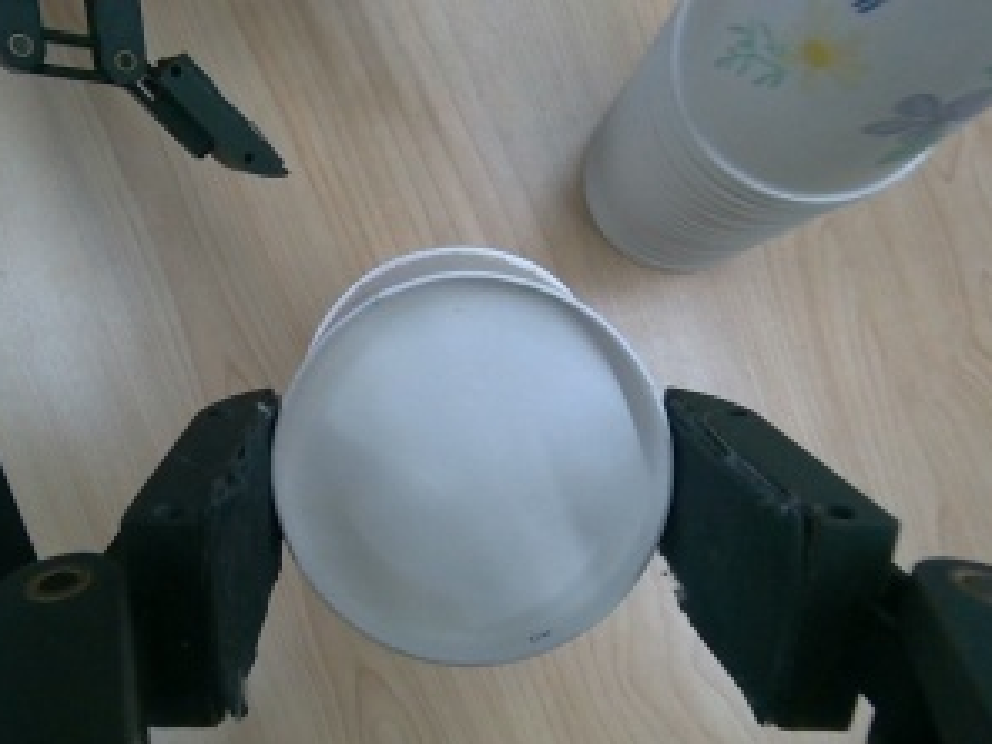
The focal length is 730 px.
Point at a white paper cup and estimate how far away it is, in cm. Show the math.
Position in the image: (470, 444)
Opposite edges: (332, 329), (612, 608)
Apparent size = √((612 − 332)² + (608 − 329)²) = 395 px
Physical size ≈ 5.0 cm
Depth = focal length × physical size / apparent size = 730 × 5.0 / 395 = 9.2 cm
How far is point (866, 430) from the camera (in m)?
0.276
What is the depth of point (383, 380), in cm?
9.0
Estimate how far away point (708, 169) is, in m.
0.187
